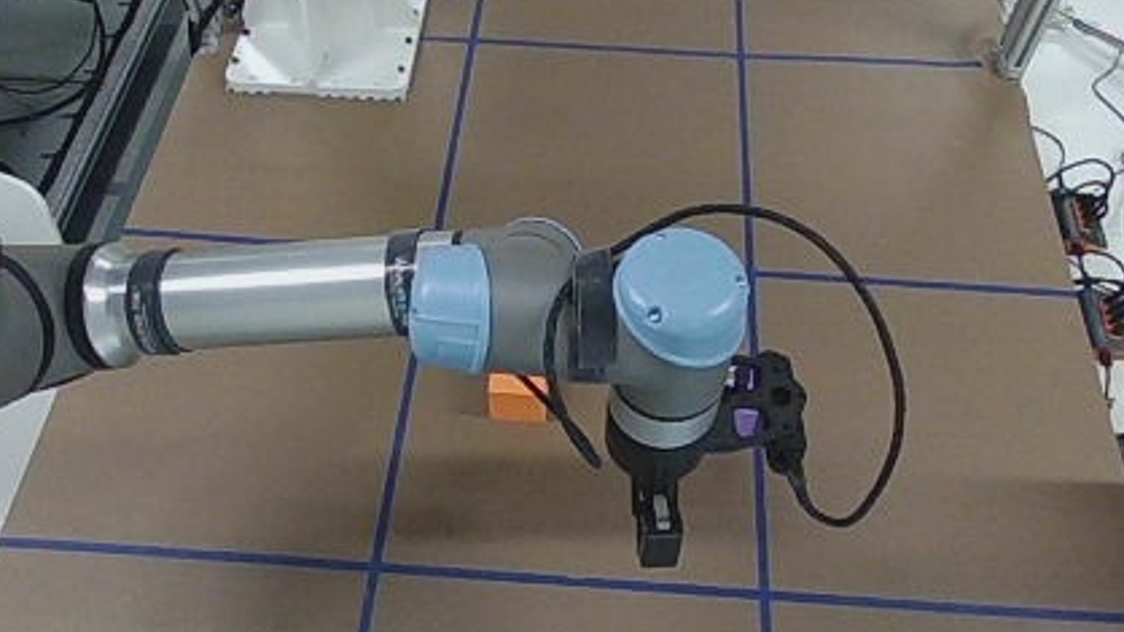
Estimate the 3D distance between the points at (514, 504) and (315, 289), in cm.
44.4
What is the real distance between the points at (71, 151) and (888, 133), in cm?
185.3
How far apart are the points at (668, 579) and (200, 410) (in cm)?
55.4
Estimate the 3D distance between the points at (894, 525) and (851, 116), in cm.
60.5
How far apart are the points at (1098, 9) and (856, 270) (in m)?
0.826
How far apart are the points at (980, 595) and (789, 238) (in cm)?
47.7
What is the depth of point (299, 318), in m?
0.705
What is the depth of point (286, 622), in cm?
99.0
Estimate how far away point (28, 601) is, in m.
0.999
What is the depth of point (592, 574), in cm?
101.4
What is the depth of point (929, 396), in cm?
113.9
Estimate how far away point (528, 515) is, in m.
1.053
